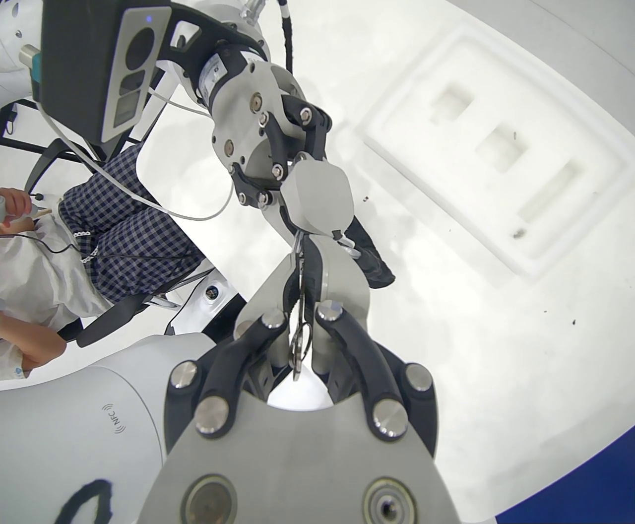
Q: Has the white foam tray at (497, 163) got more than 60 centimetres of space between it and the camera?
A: No
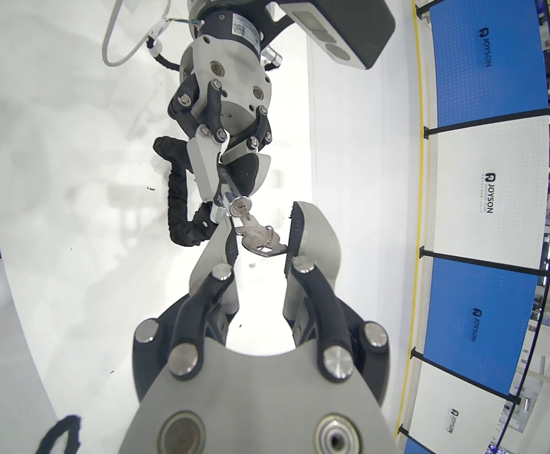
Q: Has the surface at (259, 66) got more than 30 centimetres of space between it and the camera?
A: No
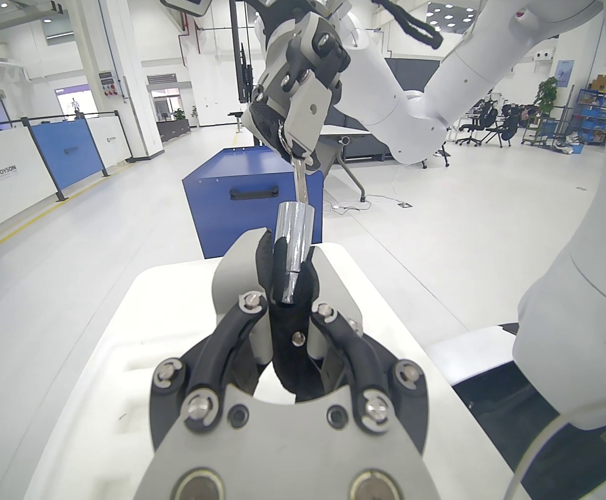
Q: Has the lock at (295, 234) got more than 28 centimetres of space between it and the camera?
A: No
